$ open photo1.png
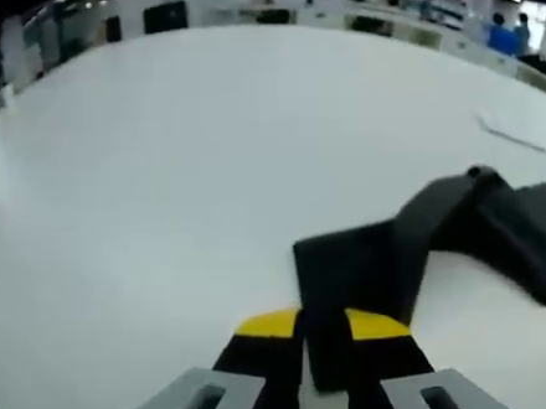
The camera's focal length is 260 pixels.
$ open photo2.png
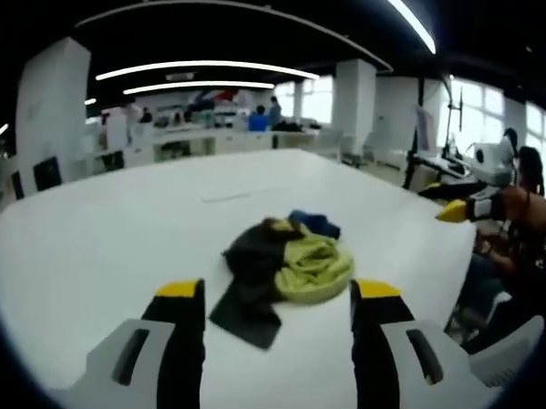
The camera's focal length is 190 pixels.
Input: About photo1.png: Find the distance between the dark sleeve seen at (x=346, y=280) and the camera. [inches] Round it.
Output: 5
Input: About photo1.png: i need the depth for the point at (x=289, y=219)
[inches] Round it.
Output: 7
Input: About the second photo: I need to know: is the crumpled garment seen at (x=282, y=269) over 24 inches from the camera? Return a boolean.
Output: false
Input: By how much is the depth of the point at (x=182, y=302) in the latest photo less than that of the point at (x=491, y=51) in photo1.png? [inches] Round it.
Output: 48
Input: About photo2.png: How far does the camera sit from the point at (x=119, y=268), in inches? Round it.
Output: 10
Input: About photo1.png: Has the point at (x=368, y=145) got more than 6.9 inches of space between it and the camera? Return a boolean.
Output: true
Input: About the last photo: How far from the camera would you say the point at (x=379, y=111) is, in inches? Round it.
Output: 160
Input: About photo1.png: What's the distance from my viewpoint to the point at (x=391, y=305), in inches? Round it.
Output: 4
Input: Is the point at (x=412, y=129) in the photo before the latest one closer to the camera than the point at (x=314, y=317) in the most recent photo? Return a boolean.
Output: false
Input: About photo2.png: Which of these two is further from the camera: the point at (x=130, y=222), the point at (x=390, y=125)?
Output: point at (x=390, y=125)
